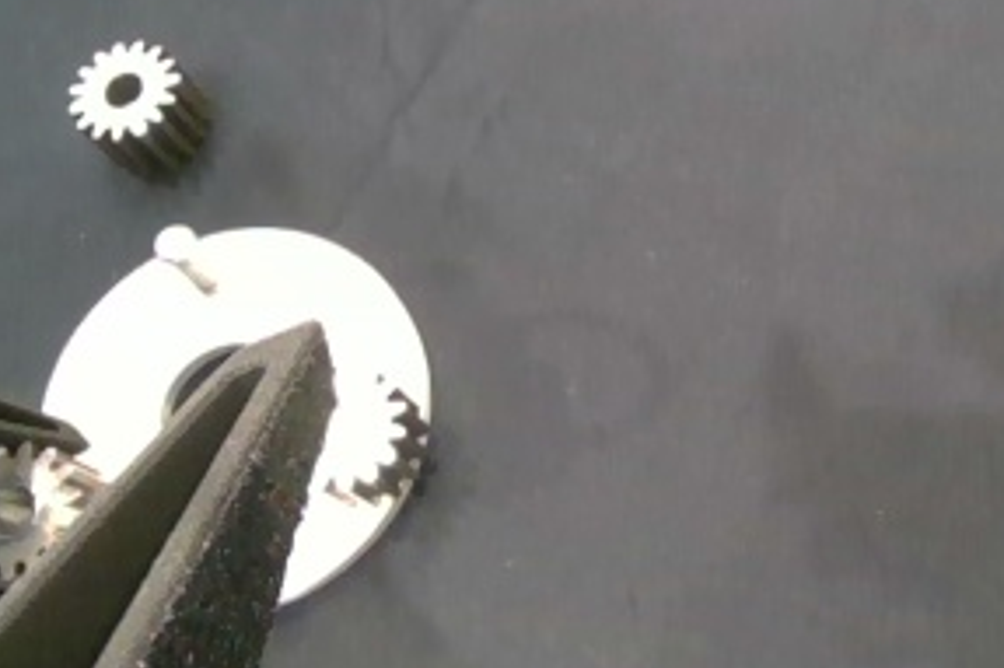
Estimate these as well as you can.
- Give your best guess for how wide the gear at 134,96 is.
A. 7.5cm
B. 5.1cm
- B. 5.1cm
